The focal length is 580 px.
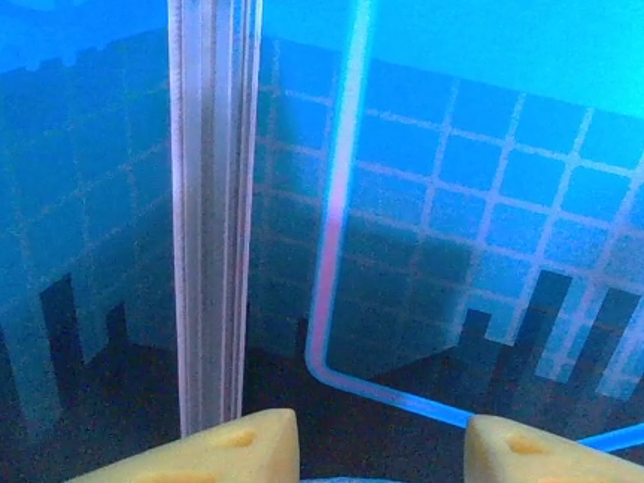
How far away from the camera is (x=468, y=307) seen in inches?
15.42

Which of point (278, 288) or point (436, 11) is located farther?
point (278, 288)

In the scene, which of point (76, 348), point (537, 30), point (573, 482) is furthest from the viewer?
point (76, 348)

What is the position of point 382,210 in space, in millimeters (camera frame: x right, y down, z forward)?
(40, -20, 378)

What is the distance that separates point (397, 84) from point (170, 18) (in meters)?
0.129

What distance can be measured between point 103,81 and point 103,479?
9.81 inches

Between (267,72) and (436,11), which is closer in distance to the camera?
(436,11)

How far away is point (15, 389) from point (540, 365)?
31.7 centimetres

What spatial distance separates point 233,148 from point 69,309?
13.5 centimetres

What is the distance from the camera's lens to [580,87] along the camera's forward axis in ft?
0.985

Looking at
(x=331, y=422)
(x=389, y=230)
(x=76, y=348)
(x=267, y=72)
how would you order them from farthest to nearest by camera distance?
(x=331, y=422), (x=389, y=230), (x=267, y=72), (x=76, y=348)

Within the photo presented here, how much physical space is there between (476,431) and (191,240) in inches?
13.17

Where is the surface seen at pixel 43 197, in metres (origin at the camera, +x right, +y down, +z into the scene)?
(-0.124, -0.020, 0.270)

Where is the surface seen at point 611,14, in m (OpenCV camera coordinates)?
(0.147, -0.115, 0.279)

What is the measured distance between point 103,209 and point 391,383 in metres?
0.250

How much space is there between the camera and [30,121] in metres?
0.250

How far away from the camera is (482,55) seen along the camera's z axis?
310mm

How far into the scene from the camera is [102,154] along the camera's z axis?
0.298m

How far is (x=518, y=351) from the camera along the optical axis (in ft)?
1.296

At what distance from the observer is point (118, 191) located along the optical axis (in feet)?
1.052

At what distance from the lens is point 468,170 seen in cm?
34.4

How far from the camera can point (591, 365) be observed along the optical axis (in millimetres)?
381

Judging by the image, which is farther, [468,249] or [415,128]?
[468,249]
